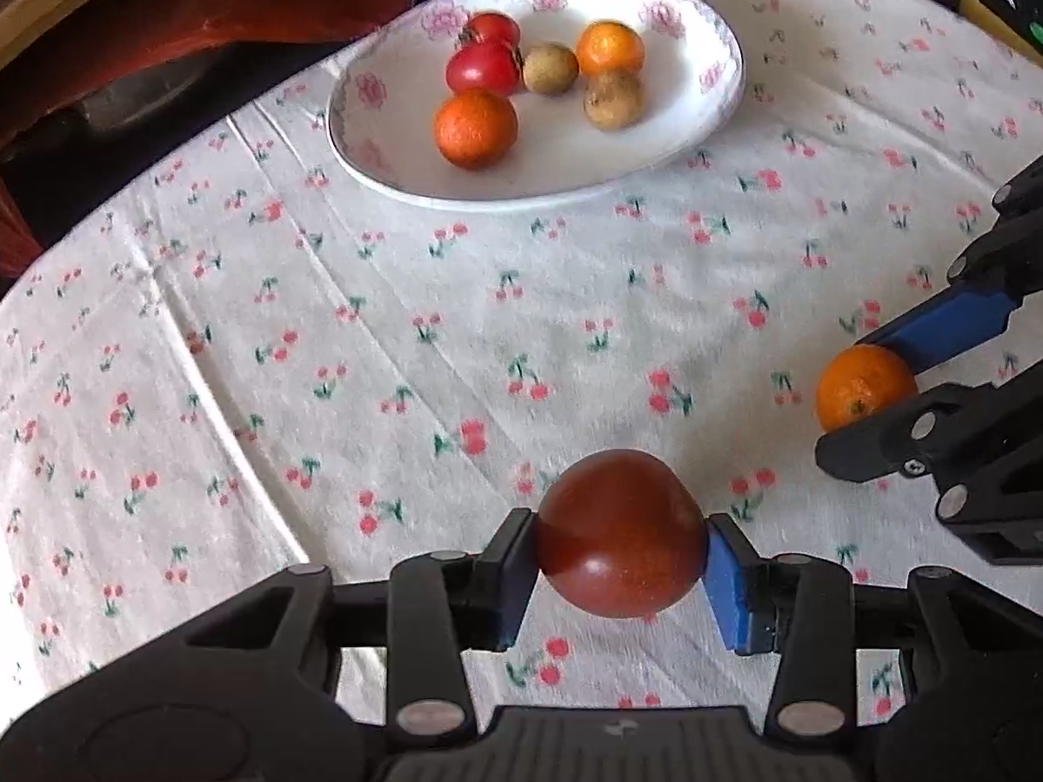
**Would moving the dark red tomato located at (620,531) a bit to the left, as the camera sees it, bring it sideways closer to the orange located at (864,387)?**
No.

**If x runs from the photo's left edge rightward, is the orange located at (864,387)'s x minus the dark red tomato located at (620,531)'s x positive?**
Yes.

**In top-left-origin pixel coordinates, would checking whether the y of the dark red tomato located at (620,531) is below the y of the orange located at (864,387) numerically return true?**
No.

